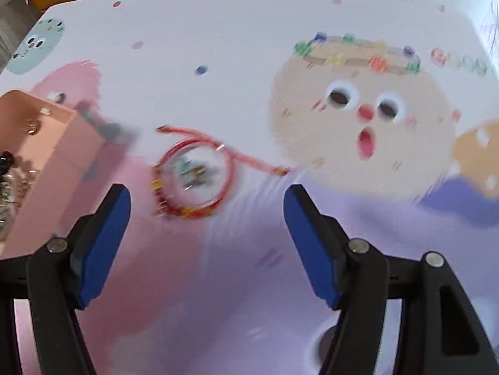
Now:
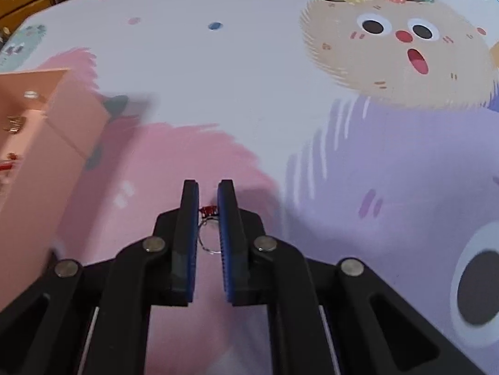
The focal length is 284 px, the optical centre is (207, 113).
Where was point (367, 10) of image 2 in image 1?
[342, 77]
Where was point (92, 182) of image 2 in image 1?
[86, 191]
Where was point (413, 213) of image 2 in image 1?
[301, 275]
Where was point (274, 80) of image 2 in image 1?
[231, 138]
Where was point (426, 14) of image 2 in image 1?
[402, 87]
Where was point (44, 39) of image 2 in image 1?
[62, 41]
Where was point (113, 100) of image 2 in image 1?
[109, 126]
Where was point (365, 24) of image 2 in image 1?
[333, 93]
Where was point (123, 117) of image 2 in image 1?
[114, 144]
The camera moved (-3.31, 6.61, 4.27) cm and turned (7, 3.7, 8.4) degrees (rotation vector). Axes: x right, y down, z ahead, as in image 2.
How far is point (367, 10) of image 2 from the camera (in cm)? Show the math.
Match in image 1: (342, 77)
Lens distortion: too large to triangulate
Depth ≈ 20.0 cm
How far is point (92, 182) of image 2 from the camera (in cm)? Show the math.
Match in image 1: (86, 191)
Lens distortion: too large to triangulate
Depth ≈ 16.2 cm
